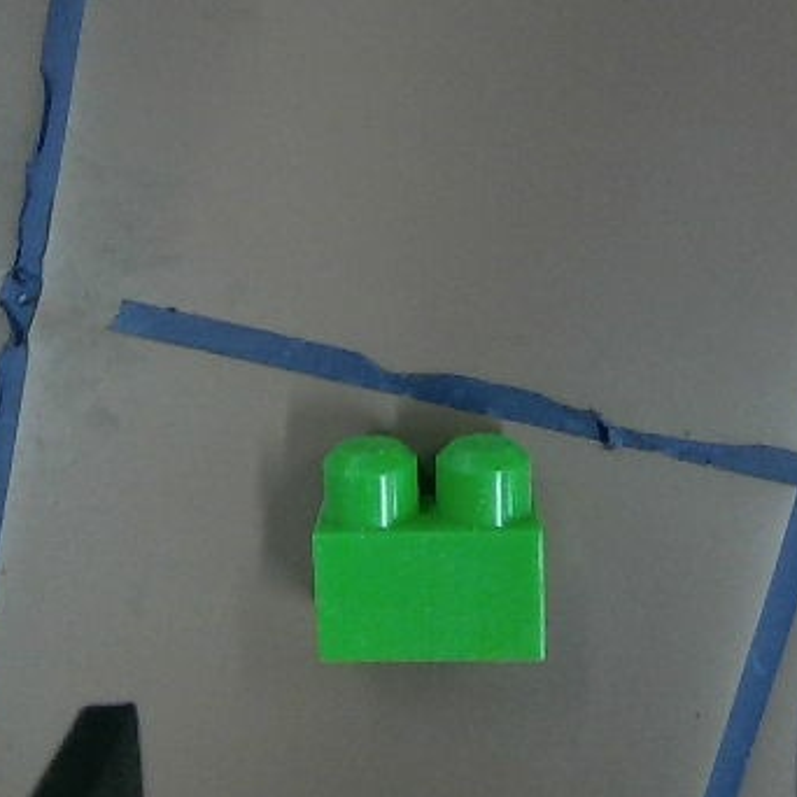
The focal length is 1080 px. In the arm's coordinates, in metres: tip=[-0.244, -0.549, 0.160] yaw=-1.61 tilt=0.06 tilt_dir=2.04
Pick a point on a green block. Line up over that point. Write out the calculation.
Green block: at (418, 579)
Where the gripper would land: (459, 487)
Gap right in the image ≈ -0.011 m
Gap up in the image ≈ -0.024 m
Image right, in the arm's axes = (cos(yaw), sin(yaw)) = (cos(-1.61), sin(-1.61)) = (-0.039, -0.999)
Image up, in the arm's axes = (-sin(yaw), cos(yaw)) = (0.999, -0.039)
Move = gap right × image right + gap up × image up = -0.011 × (-0.039, -0.999) + (-0.024) × (0.999, -0.039) = (-0.024, 0.012) m
New position = tip + move = (-0.244, -0.549) + (-0.024, 0.012) = (-0.268, -0.537) m
Distance to move = √((-0.024)² + 0.012²) = 0.027 m
Lined up to begin with (within 0.02 m)? 0.027 ≥ 0.02, so no
